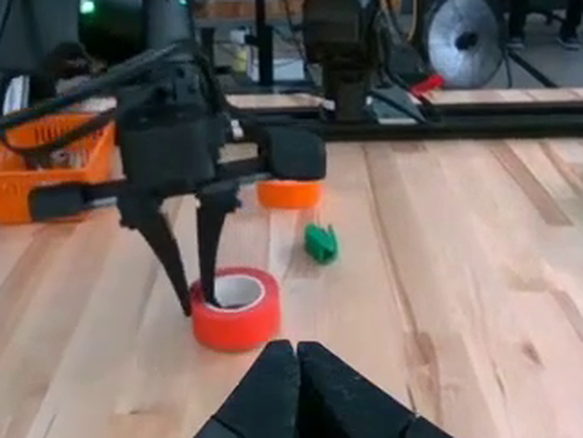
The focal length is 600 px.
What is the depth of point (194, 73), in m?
0.316
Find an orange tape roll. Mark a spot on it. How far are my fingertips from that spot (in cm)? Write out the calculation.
Where the fingertips would meet: pixel (307, 372), depth: about 10.9 cm
Orange tape roll: pixel (235, 327), depth: about 38.3 cm
Ahead = object depth - fingertip depth = 38.3 - 10.9 = 27.4 cm
Right of the fingertips: about -2.0 cm
Down from the fingertips: about 1.8 cm
Total distance = sqrt(ahead^2 + right^2 + down^2) = sqrt(27.4^2 + (-2.0)^2 + 1.8^2) = 27.5 cm
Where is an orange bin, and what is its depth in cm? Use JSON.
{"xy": [0, 176], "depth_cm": 51.3}
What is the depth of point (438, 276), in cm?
45.2
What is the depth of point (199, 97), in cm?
33.3
